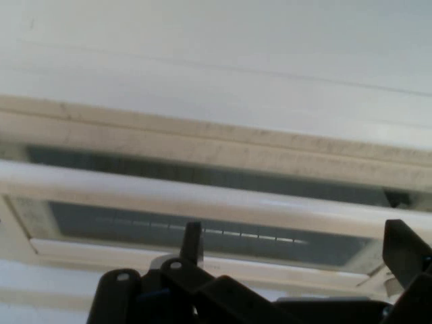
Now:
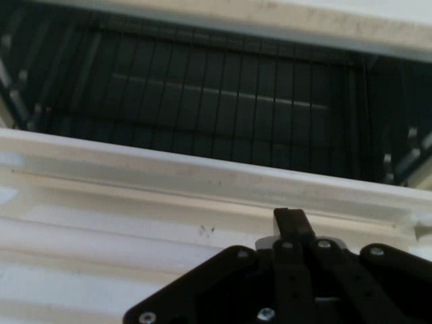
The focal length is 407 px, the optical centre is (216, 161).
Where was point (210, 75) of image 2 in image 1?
hidden
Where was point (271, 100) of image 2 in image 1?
hidden
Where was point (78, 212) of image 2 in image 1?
[86, 285]
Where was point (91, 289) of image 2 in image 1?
out of view
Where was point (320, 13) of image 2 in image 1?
[301, 139]
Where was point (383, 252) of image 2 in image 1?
on the gripper
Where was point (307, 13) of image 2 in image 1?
[291, 140]
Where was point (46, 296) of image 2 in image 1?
out of view
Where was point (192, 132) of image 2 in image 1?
hidden
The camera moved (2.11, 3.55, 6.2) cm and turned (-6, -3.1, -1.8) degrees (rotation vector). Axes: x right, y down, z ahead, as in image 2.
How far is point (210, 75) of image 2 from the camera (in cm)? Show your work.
Match in image 1: hidden, so can't triangulate
Estimated depth ≈ 54.5 cm
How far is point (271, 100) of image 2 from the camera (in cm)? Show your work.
Match in image 1: hidden, so can't triangulate
Estimated depth ≈ 53.7 cm
